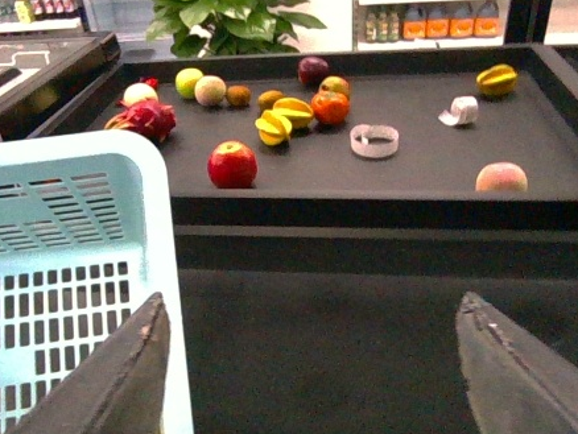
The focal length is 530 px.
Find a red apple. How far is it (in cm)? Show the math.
Location: (231, 164)
Edge pixels: (207, 164), (256, 164)
Span in the image = 256 − 207 = 49 px
Real span ≈ 9.2 cm
Distance = focal length × real span ÷ span in the image = 530 × 9.2 ÷ 49 = 99.5 cm
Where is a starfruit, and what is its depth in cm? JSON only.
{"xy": [496, 78], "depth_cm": 124.1}
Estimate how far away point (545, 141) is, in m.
1.06
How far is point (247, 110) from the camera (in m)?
1.34
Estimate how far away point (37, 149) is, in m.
0.36
